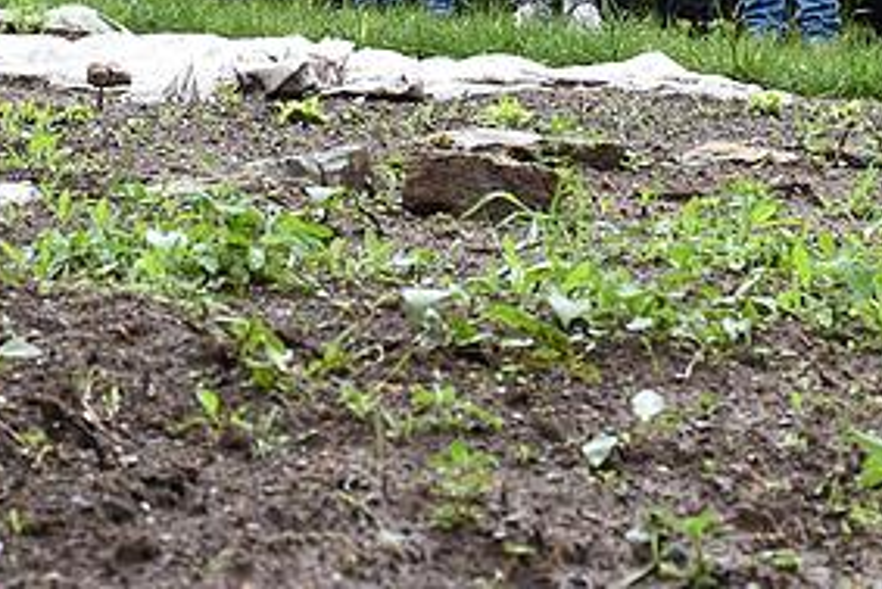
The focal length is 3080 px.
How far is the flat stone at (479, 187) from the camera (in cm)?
500.8
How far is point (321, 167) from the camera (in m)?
5.160
